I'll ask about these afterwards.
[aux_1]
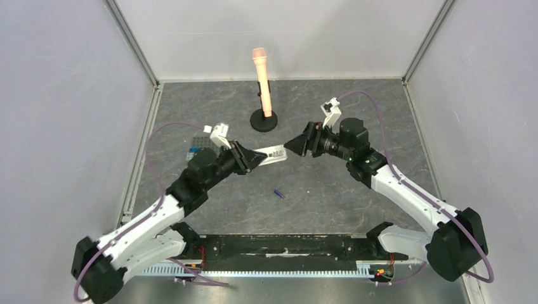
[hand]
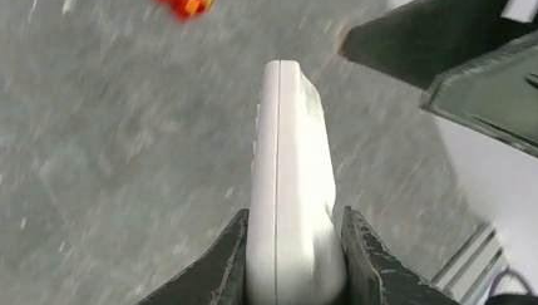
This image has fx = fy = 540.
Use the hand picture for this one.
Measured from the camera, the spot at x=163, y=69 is 42.6 cm away.
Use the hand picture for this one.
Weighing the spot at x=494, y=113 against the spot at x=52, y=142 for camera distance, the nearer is the spot at x=494, y=113.
